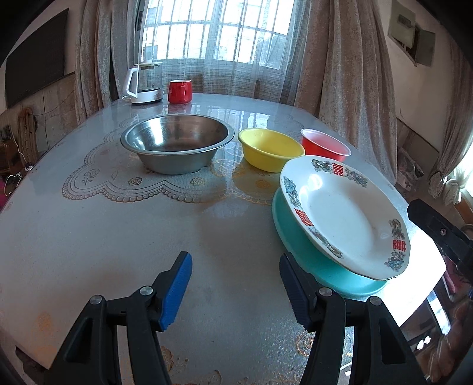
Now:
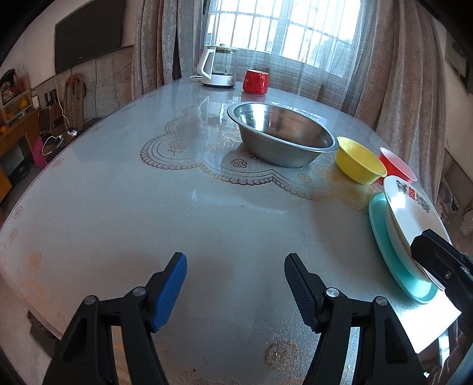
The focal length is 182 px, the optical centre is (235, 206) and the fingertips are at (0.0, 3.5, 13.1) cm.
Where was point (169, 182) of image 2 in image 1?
[77, 211]
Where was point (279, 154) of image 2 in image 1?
[167, 164]
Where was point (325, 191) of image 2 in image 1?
[220, 190]
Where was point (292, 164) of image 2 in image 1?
[185, 170]
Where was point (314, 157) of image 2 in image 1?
[209, 157]
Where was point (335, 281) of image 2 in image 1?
[217, 286]
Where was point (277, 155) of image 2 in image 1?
[165, 165]
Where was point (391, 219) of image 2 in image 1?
[289, 206]
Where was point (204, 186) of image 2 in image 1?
[101, 210]
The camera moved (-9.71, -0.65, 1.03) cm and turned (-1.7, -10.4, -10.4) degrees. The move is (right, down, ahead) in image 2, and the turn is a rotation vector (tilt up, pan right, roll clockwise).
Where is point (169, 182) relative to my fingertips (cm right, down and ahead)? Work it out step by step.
Match in image 1: (77, 211)
Lens distortion: too large to triangulate
Depth ≈ 19.8 cm
Right of the camera ≈ -7.6 cm
Down from the camera ≈ -2.8 cm
From the fingertips = (right, down, depth) − fingertips = (-7.6, -2.8, 19.8) − (0.0, 3.5, 13.1) = (-7.6, -6.3, 6.7) cm
Would the fingertips close on that exact spot? no
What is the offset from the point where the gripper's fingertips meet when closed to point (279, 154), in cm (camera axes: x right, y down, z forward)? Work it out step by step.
Match in image 1: (167, 164)
Lens distortion: too large to triangulate
Depth ≈ 22.2 cm
Right of the camera ≈ 5.7 cm
Down from the camera ≈ -6.8 cm
From the fingertips = (right, down, depth) − fingertips = (5.7, -6.8, 22.2) − (0.0, 3.5, 13.1) = (5.7, -10.3, 9.1) cm
Would the fingertips close on that exact spot? no
